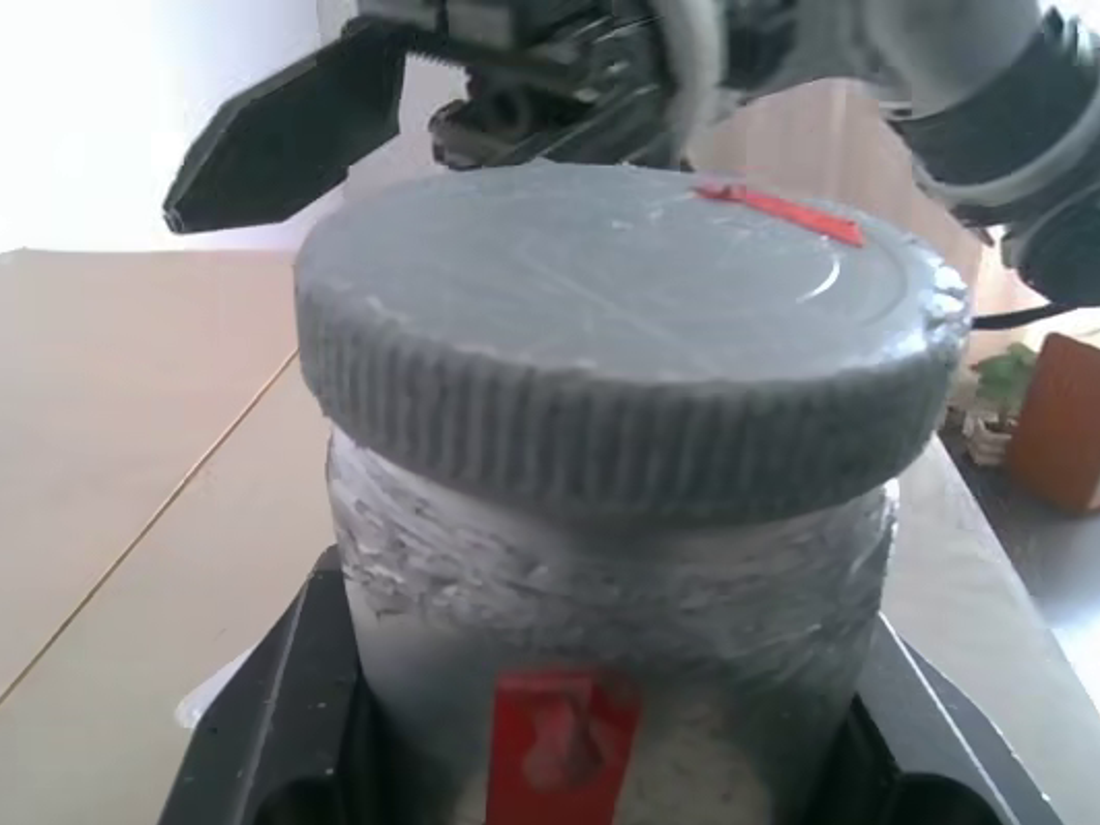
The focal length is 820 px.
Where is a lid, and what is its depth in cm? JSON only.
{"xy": [677, 402], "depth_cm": 5.0}
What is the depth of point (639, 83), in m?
0.154
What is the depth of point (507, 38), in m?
0.152
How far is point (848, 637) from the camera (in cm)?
6.0
